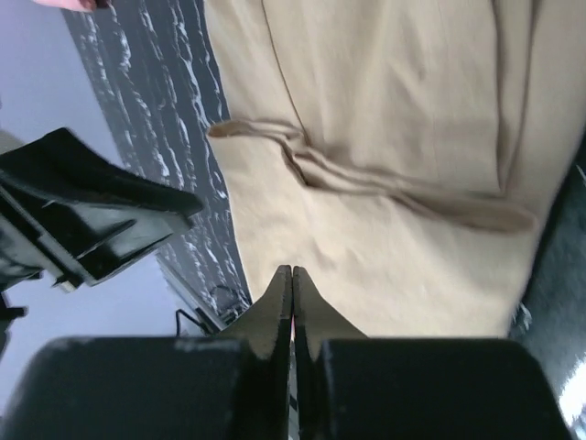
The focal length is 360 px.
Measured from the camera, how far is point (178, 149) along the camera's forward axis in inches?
16.30

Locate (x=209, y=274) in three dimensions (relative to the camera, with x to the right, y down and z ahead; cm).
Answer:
(-13.6, 7.9, 55.7)

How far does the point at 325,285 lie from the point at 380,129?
13.4cm

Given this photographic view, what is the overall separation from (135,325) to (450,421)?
1010 mm

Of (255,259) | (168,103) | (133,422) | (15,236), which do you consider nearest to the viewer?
(133,422)

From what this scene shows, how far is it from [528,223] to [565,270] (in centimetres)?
3.2

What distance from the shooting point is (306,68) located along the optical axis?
188mm

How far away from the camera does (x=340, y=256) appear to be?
221mm

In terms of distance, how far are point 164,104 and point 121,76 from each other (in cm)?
12.4

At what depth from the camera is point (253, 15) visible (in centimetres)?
19.8

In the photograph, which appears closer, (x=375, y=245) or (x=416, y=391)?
(x=416, y=391)

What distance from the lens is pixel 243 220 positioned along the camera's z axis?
0.985 ft

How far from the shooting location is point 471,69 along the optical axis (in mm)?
121

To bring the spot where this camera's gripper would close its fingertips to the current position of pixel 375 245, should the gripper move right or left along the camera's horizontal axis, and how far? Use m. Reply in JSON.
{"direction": "right", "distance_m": 0.043}

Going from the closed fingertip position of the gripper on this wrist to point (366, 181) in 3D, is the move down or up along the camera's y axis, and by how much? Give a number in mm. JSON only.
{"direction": "up", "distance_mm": 39}

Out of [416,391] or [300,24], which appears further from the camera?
[300,24]

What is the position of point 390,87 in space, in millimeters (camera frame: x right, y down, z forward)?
(36, -53, 139)

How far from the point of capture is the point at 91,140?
0.661m

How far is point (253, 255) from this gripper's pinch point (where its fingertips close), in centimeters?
17.1

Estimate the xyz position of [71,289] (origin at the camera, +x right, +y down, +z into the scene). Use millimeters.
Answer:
(-156, 45, 247)

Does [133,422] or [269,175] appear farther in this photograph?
[269,175]

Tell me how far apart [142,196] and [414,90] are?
19.1 centimetres

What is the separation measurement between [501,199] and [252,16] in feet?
0.529

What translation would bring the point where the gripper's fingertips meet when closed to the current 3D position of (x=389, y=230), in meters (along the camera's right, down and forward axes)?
(0.046, -0.016, 0.023)

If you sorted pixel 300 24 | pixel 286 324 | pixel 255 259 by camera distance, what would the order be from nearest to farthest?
1. pixel 286 324
2. pixel 300 24
3. pixel 255 259

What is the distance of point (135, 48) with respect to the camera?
37.6cm

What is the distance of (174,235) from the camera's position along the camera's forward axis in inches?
9.51
